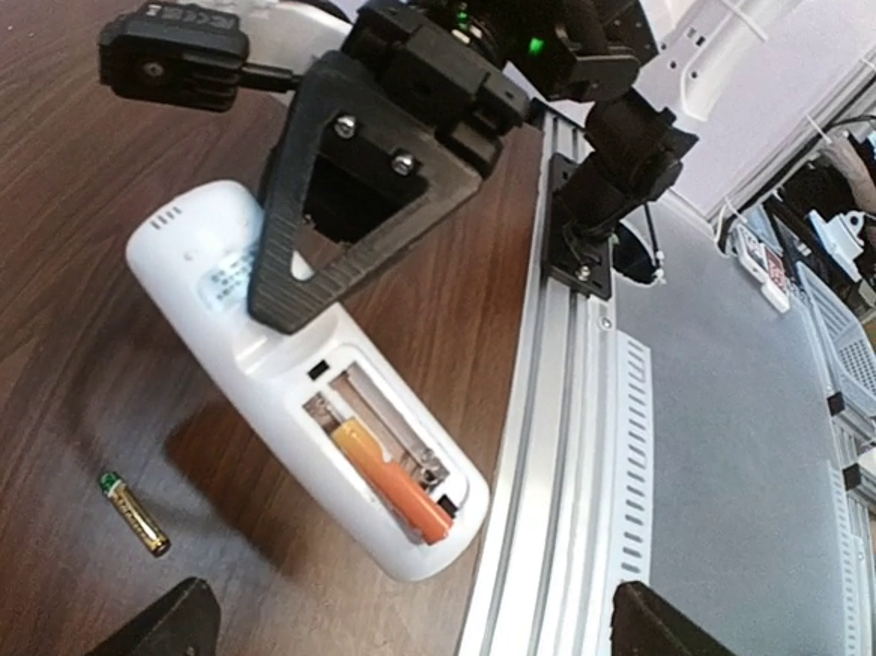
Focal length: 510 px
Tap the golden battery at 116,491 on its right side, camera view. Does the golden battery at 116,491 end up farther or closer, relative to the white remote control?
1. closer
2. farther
2
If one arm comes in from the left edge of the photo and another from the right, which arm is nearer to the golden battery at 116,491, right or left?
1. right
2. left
2
